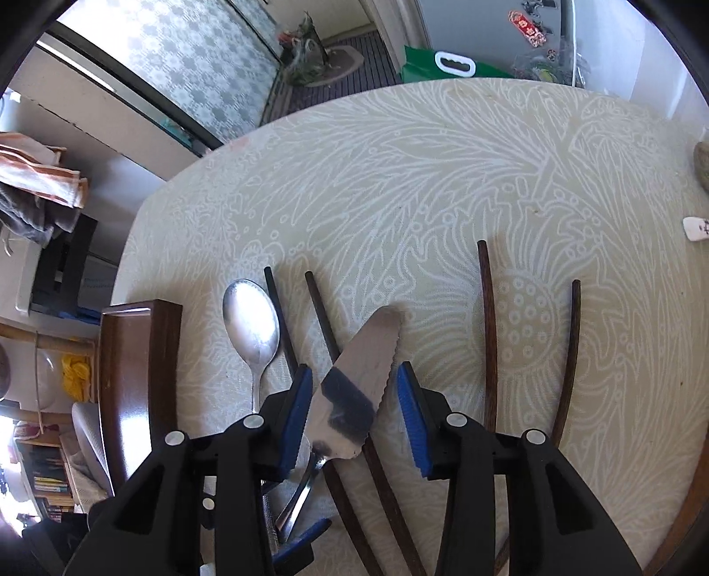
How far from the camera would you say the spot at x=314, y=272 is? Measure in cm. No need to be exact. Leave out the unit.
16
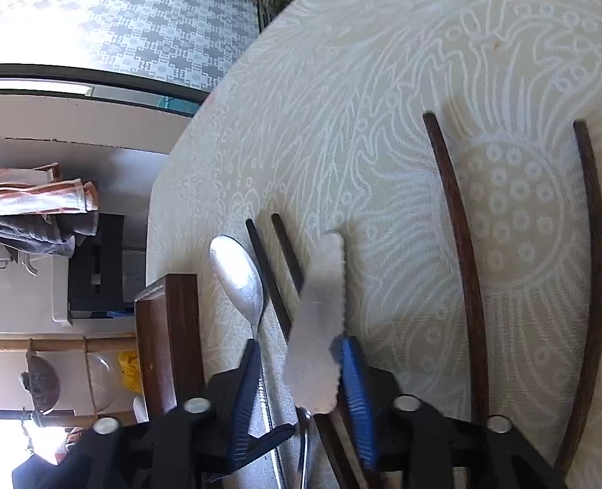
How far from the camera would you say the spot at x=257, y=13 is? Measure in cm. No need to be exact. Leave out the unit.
122
